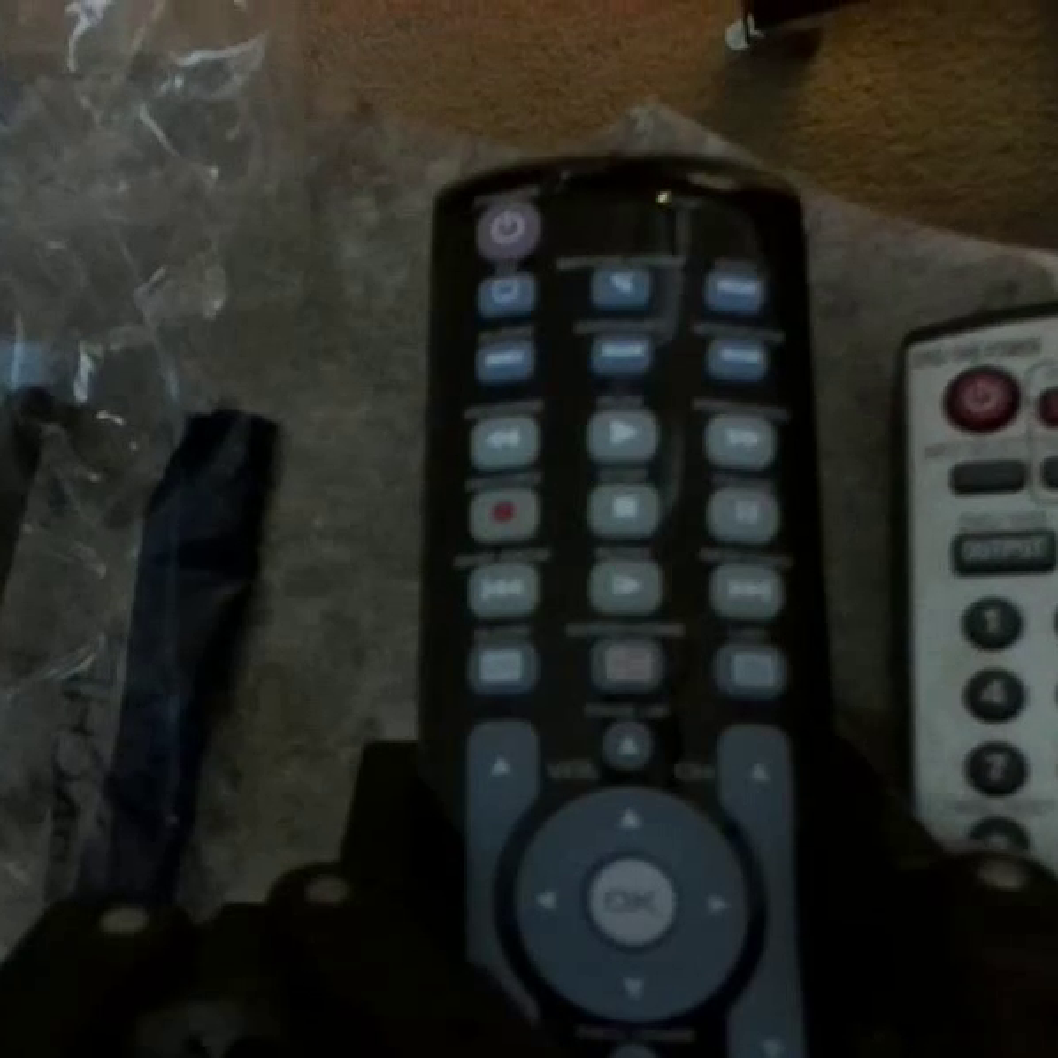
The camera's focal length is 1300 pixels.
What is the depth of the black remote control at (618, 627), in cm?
14.3
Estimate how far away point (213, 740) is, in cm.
21.0
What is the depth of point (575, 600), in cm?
14.4
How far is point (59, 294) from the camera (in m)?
0.19
